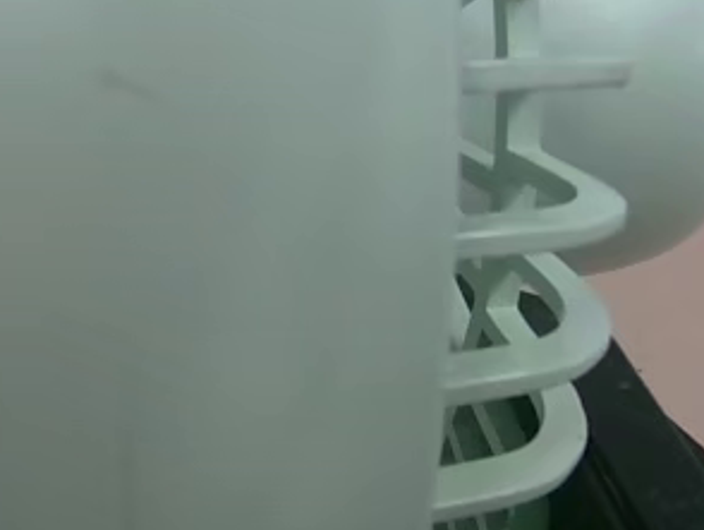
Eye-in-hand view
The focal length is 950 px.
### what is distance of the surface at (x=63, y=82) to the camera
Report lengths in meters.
0.057 m

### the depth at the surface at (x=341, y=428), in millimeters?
58 mm

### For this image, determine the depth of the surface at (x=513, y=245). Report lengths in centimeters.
6.5 cm

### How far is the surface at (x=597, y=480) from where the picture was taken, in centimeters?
6.7 cm

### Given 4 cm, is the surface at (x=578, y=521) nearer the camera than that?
no

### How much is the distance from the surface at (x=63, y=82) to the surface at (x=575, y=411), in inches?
1.6 in

